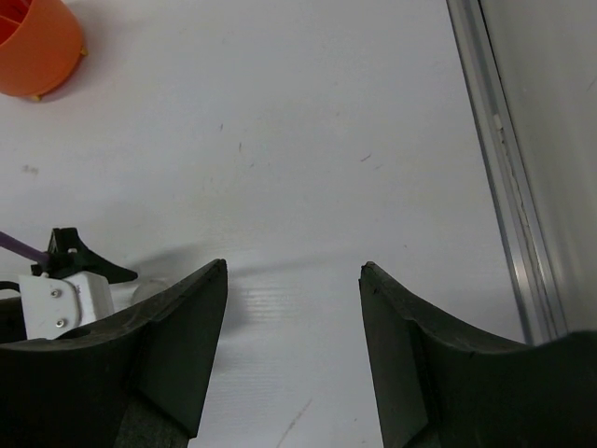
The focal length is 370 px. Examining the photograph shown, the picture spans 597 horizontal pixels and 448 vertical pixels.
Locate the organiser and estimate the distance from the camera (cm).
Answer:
(33, 41), 41.8 cm

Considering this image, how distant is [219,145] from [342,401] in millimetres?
313

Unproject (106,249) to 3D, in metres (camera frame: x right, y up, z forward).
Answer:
(-0.236, -0.033, 0.429)

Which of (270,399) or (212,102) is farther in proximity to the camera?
(212,102)

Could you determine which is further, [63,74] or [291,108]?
[63,74]

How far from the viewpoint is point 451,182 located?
1.276ft

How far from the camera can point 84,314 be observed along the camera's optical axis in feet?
0.77

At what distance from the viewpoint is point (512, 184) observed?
15.00 inches

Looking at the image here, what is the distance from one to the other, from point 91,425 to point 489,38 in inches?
20.25

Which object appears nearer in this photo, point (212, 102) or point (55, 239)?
point (55, 239)

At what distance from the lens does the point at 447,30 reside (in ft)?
1.41

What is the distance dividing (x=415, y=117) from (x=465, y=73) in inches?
3.19

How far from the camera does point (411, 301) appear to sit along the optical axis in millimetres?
99

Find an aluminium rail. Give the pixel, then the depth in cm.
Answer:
(498,169), 38.6 cm

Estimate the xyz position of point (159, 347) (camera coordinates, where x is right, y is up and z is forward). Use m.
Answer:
(-0.033, -0.029, 0.083)

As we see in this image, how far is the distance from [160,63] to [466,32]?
0.39 m

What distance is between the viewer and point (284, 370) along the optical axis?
370 millimetres

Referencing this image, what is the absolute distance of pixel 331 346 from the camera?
0.37 metres

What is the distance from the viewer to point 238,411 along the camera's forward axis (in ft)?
1.21
